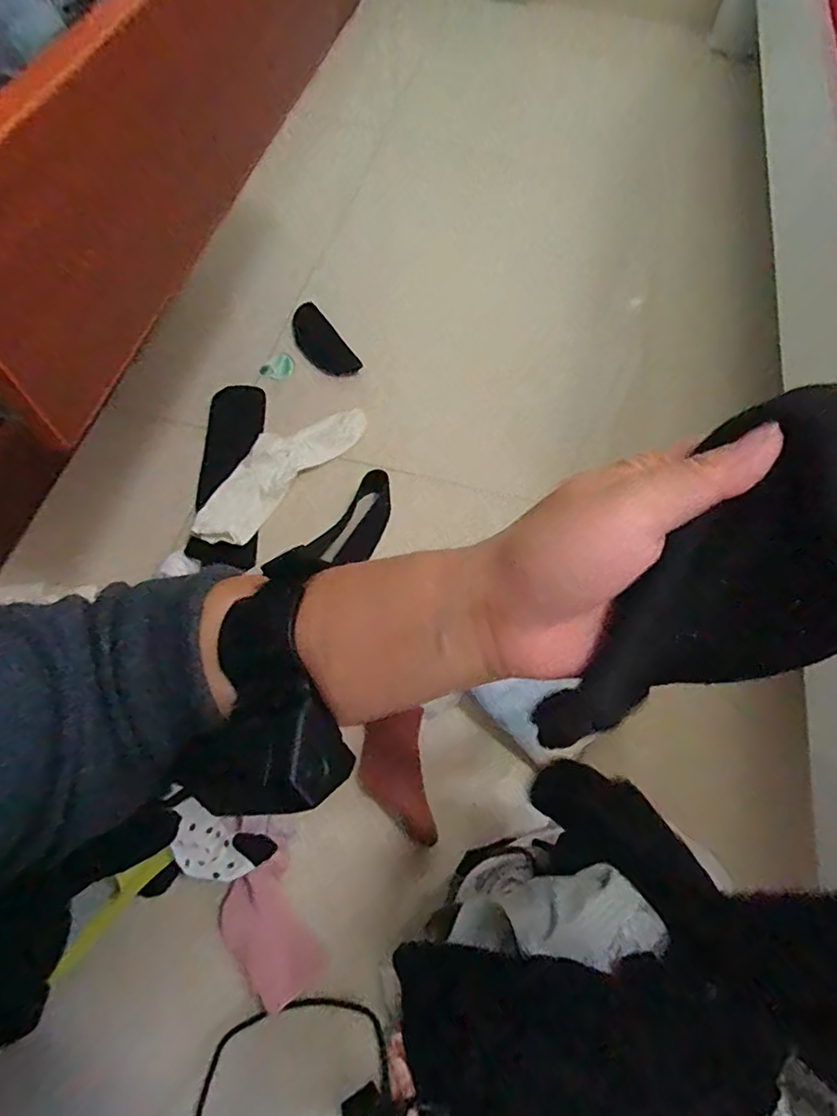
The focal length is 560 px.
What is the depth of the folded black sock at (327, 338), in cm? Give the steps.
Edge pixels: (296, 309), (350, 377)
True size ≈ 13.9 cm
Size in pixels = √((350 − 296)² + (377 − 309)²) = 87 px
Distance from the camera = focal length × true size / size in pixels = 560 × 13.9 / 87 = 89.5 cm
